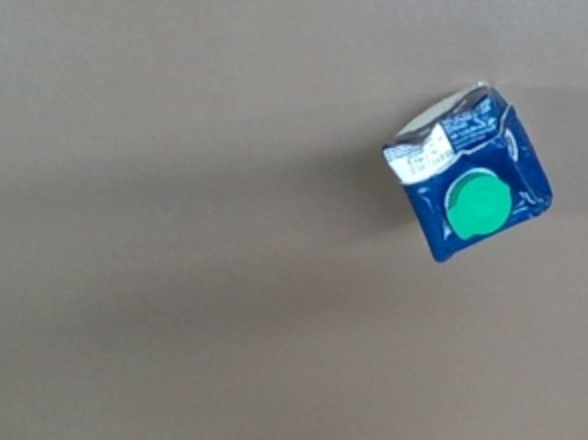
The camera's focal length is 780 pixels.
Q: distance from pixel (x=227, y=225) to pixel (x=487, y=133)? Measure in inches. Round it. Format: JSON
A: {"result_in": 11}
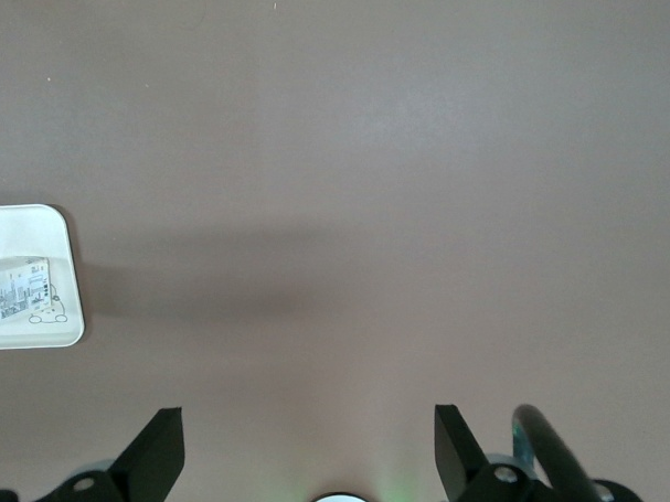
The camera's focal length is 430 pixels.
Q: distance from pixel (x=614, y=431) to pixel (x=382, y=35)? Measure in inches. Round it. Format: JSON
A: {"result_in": 28}
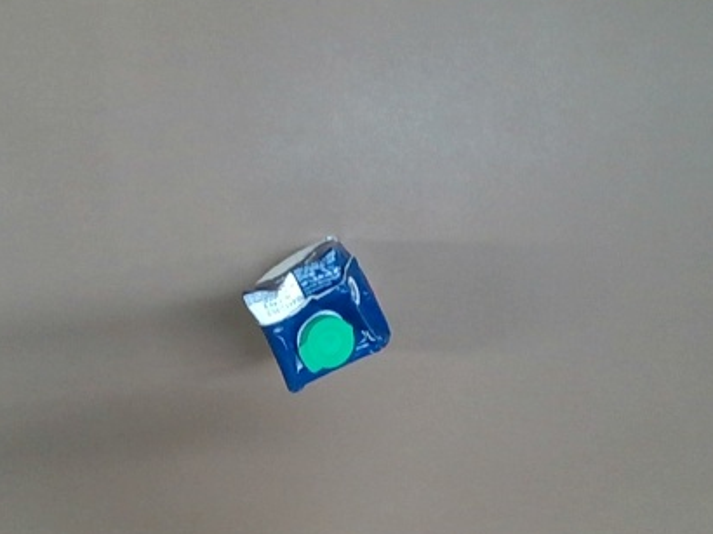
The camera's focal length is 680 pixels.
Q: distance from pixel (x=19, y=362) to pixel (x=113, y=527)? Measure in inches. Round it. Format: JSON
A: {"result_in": 7}
